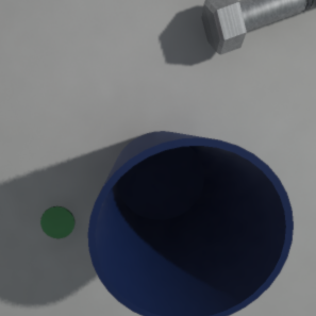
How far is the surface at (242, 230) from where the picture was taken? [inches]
7.5 inches.
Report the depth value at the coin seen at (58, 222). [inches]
8.9 inches.
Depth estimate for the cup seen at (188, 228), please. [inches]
8.7 inches.
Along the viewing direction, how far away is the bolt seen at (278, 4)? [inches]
7.7 inches.
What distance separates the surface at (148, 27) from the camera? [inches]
8.2 inches.
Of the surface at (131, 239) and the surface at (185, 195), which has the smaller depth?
The surface at (131, 239).
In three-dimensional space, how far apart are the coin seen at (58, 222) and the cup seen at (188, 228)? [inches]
3.1 inches.
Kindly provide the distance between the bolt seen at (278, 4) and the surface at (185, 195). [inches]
4.4 inches.
